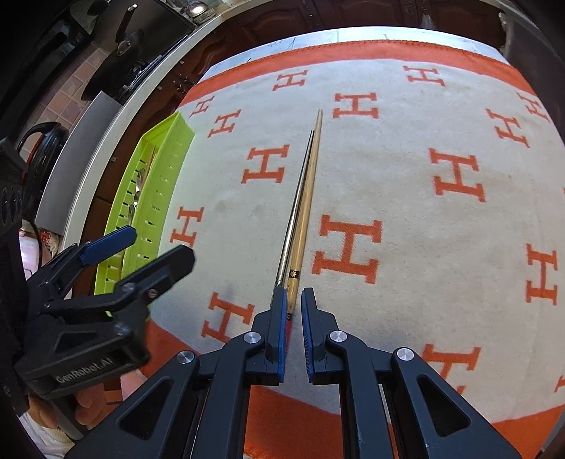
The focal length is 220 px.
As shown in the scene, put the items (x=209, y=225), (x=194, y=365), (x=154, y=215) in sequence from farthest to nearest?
(x=154, y=215)
(x=209, y=225)
(x=194, y=365)

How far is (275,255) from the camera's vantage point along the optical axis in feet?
0.556

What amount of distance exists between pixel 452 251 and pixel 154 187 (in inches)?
12.10

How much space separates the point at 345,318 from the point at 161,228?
236mm

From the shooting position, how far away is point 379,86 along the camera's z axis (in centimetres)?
17.9

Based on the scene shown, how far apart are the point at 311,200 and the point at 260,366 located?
0.131 m

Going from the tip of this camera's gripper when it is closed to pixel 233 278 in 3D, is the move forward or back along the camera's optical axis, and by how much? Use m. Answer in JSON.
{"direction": "forward", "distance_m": 0.050}

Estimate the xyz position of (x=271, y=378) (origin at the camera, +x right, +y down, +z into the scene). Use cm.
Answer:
(-0.8, 5.0, 6.8)

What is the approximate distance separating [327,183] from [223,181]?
113mm

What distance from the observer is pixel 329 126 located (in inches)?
7.32

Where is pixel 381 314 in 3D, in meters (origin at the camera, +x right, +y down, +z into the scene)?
(0.059, 0.047, 0.128)

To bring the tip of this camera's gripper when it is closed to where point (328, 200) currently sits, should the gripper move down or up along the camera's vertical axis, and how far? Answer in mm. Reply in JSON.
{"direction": "up", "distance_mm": 69}

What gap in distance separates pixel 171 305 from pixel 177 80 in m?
0.627

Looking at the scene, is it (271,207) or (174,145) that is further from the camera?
(174,145)

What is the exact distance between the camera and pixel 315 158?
17.8 cm

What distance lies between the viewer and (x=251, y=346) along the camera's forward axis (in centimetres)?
7.6

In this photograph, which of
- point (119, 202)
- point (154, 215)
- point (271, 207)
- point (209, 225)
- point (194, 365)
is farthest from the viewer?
point (119, 202)

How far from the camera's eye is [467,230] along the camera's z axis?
11.7cm

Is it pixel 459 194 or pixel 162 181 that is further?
pixel 162 181

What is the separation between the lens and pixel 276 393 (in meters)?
0.137

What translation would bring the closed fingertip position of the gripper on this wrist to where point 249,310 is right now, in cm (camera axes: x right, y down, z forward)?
(-3.5, 1.8, 3.6)

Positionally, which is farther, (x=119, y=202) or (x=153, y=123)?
(x=153, y=123)

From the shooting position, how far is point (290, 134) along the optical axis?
7.91 inches

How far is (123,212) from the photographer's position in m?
0.266

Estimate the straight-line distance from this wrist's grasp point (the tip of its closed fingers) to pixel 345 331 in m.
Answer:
0.042

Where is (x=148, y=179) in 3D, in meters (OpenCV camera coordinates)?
(-0.172, -0.075, 0.211)

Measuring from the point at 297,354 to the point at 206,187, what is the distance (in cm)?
19.5
